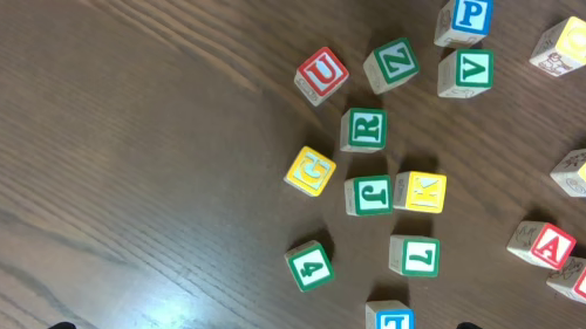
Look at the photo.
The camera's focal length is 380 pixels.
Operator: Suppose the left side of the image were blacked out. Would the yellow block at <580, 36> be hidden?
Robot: no
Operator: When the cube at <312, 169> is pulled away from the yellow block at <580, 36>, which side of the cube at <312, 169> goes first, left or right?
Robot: left
